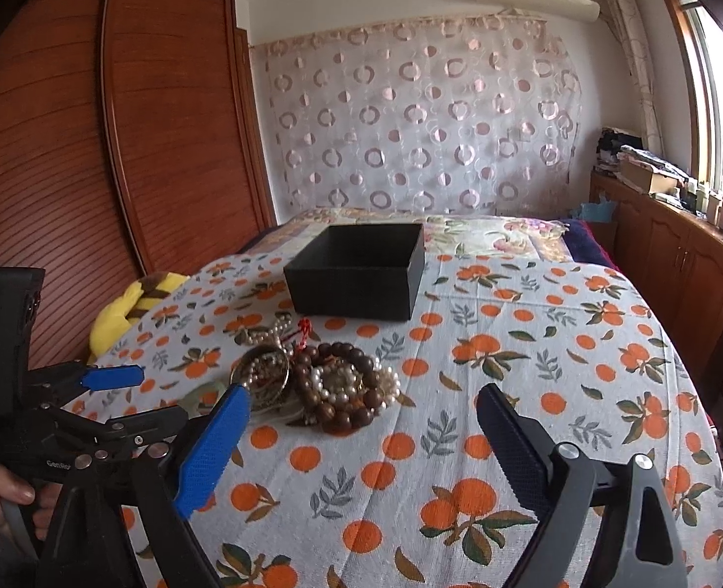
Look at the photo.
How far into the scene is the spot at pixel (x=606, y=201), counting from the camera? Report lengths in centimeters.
132.9 cm or so.
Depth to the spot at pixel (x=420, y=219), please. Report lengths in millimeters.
The spot at pixel (x=420, y=219) sits about 1385 mm away.
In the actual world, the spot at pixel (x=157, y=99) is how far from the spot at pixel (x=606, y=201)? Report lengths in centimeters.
About 229.6 cm, straight-line.
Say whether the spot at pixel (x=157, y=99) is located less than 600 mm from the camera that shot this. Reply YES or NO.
NO
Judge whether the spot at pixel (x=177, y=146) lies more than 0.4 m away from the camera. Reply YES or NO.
YES
